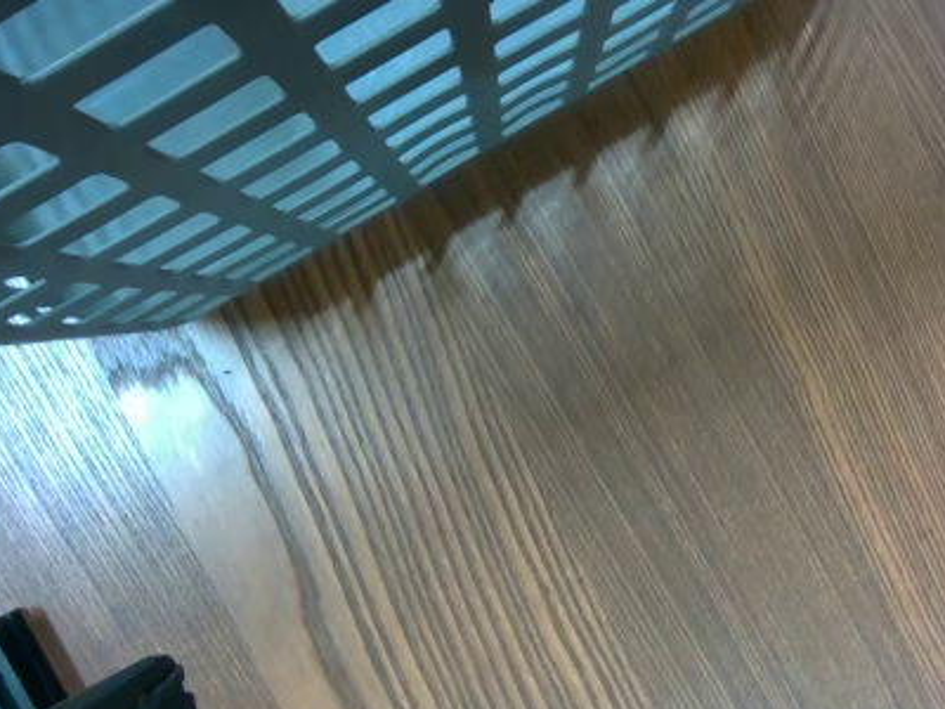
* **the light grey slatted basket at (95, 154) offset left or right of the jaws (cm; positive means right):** -9
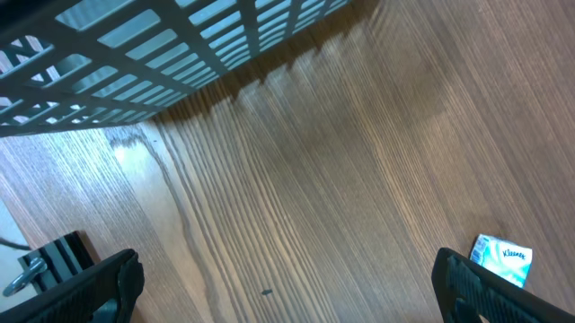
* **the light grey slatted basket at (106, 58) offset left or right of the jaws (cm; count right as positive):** -9
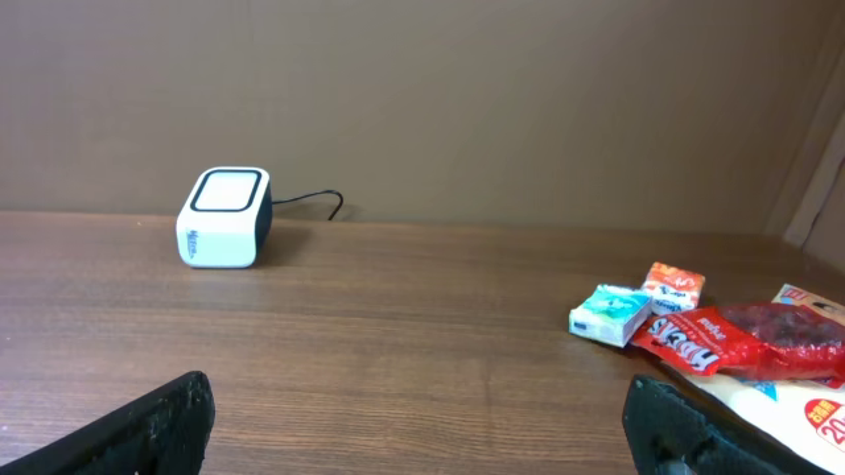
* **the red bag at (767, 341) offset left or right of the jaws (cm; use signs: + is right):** 26
